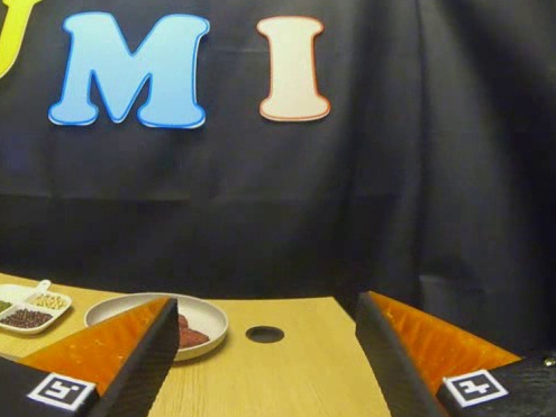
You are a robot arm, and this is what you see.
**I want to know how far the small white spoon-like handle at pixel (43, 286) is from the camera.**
54.7 centimeters

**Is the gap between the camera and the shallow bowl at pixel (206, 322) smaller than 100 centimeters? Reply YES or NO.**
YES

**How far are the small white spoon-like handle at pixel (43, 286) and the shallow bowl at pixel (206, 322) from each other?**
30.6 centimeters

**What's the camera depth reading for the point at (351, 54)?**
81.3 centimeters

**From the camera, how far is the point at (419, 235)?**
84.3 centimeters

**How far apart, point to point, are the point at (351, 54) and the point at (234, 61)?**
29.0 centimeters

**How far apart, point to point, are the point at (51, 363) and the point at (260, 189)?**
71.6 centimeters

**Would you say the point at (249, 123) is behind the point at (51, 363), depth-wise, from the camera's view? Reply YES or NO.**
YES

